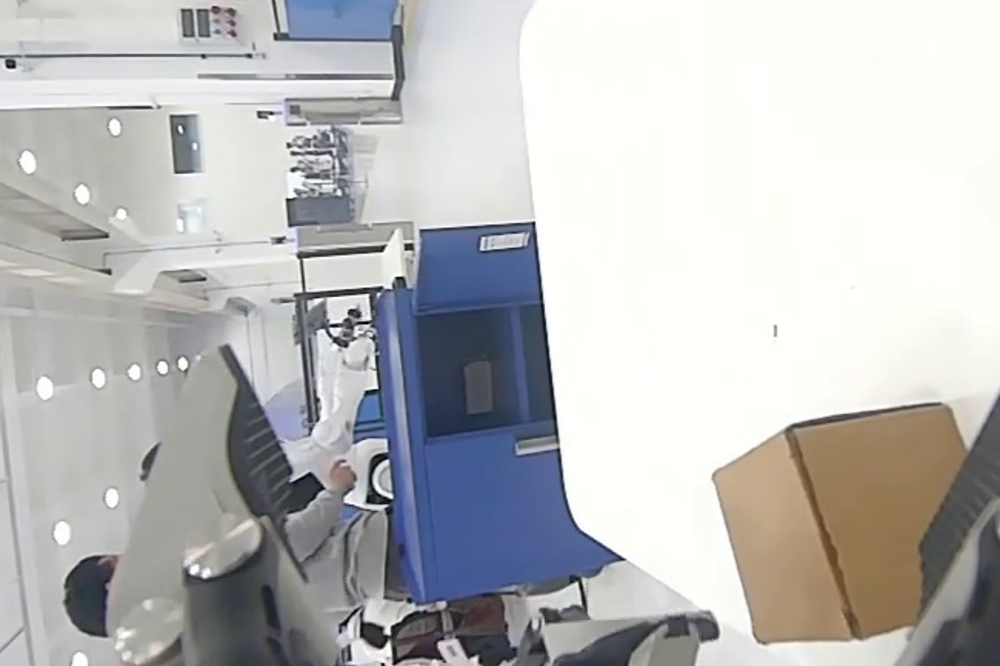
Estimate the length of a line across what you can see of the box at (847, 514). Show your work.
Physical size: about 8.5 cm
Edge pixels: (829, 417), (871, 637)
Size in pixels = sqrt((871 - 829)^2 + (637 - 417)^2) = 224 px
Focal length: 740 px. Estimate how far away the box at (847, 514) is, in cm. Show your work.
Depth = focal length * physical size / size in pixels = 740 * 8.5 / 224 = 28.1 cm
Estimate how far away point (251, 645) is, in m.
0.071
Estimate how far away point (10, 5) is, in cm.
406.5
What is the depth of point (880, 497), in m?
0.297
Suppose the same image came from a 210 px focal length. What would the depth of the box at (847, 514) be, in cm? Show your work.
Depth = focal length * physical size / size in pixels = 210 * 8.5 / 224 = 8.0 cm
